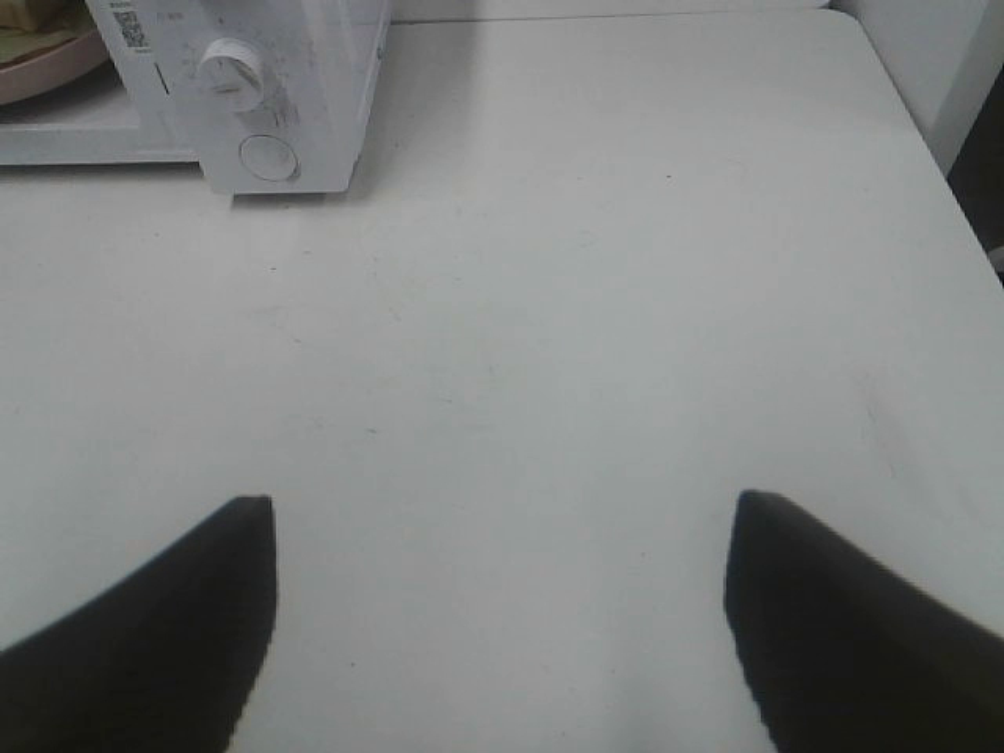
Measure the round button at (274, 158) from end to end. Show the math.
Actual size ≈ 3.5 cm
Opposite edges: (240, 158), (295, 158)
Size in the image = 295 - 240 = 55 px
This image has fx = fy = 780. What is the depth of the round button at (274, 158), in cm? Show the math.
Distance = focal length · actual size / size in the image = 780 · 3.5 / 55 = 49.6 cm
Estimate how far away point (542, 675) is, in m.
0.341
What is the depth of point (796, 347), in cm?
44.9
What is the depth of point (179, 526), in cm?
39.3
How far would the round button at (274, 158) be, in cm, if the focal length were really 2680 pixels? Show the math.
Distance = focal length · actual size / size in the image = 2680 · 3.5 / 55 = 170.5 cm
